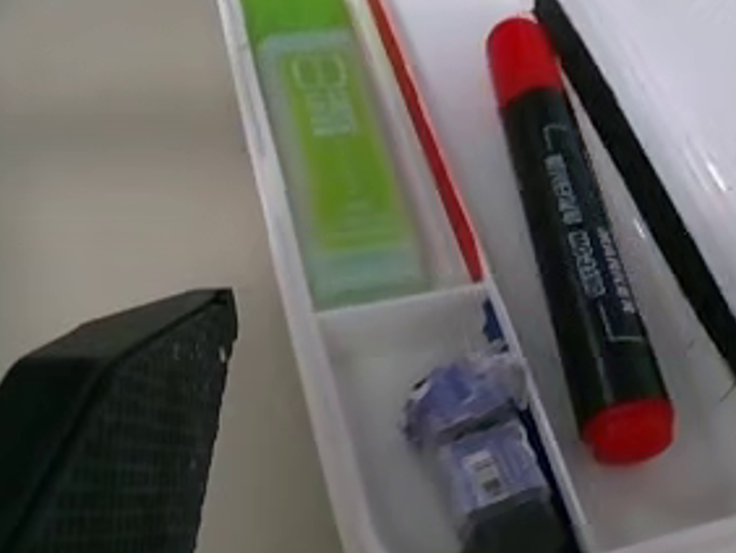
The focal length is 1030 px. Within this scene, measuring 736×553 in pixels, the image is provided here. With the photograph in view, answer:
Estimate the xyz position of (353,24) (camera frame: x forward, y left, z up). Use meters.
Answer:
(0.233, 0.003, 0.057)

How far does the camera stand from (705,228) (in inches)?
7.72

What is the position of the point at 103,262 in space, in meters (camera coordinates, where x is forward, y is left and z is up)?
(0.211, 0.051, 0.003)

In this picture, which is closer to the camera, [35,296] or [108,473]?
[108,473]

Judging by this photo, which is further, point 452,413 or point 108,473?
point 452,413

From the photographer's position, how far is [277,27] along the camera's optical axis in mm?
222

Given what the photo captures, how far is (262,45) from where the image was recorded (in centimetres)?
21.9

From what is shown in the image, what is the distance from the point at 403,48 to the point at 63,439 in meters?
0.170

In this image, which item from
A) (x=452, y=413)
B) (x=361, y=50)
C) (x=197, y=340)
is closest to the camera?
(x=197, y=340)

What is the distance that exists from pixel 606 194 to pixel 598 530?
7.8 centimetres

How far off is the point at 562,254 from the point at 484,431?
0.135 ft

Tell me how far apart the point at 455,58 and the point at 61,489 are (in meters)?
0.192

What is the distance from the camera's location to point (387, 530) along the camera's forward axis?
0.564 feet

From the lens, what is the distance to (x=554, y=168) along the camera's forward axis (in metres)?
0.203

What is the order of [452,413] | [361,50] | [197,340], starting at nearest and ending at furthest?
[197,340], [452,413], [361,50]

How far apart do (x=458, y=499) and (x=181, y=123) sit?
4.53 inches

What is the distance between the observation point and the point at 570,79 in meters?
0.232

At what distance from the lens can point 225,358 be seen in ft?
0.356

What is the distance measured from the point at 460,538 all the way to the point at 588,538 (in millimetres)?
20

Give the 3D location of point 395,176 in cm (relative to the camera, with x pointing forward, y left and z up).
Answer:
(20.8, -0.6, 2.0)

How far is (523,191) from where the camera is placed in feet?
0.678

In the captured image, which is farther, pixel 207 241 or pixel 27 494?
pixel 207 241

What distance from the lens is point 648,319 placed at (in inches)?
7.96
